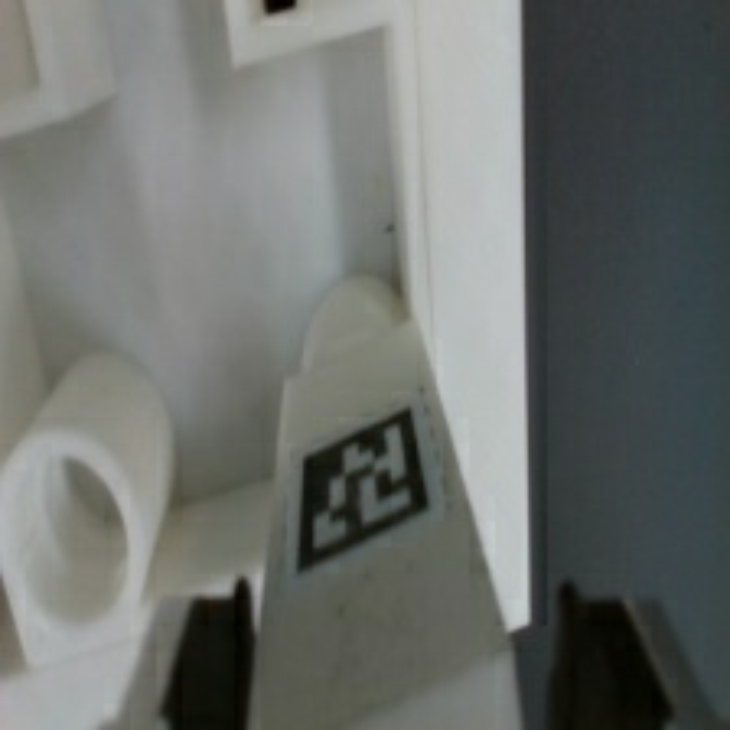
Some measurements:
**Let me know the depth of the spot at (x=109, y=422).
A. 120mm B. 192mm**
A

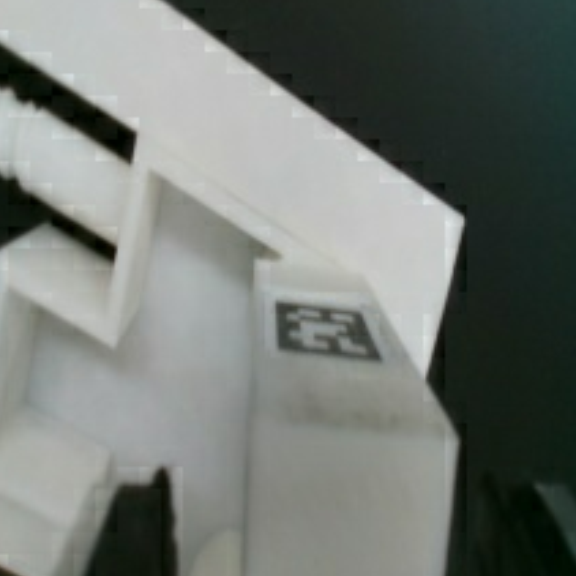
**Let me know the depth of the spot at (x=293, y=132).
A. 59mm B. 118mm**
B

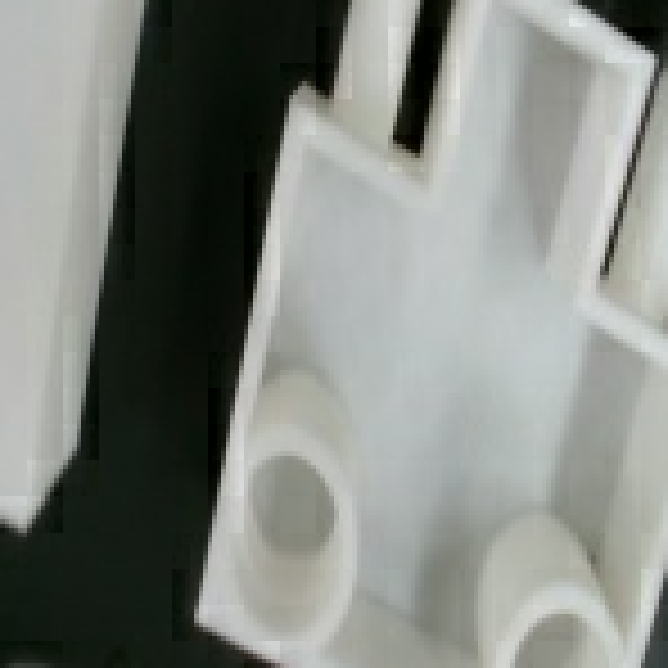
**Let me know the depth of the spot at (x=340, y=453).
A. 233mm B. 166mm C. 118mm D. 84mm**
B

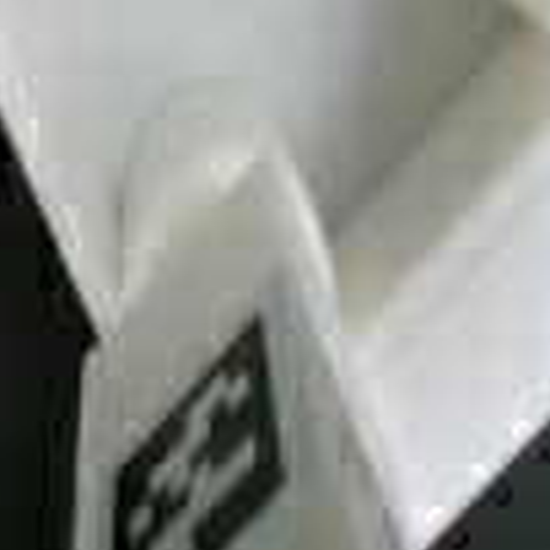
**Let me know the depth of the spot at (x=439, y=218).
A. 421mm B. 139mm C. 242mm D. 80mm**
B

